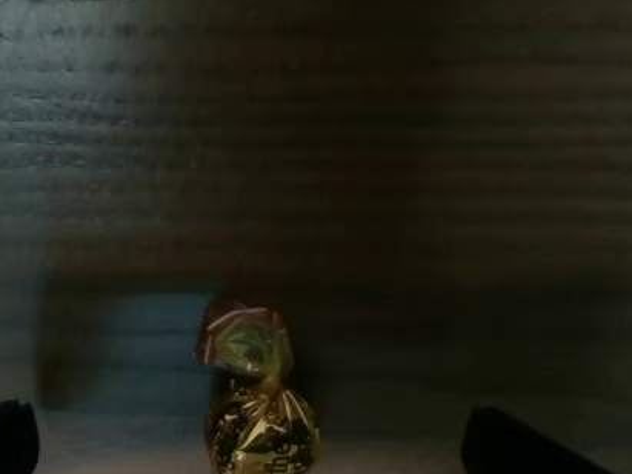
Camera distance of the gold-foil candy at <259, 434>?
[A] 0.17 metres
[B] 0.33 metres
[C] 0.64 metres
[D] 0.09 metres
D

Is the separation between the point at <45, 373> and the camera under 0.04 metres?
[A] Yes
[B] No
B

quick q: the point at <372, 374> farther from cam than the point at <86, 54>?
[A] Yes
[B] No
A

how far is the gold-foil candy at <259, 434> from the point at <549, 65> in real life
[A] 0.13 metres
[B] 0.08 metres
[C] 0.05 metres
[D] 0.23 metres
B

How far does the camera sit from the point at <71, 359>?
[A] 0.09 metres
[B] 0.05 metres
A

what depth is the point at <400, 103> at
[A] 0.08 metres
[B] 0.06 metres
A

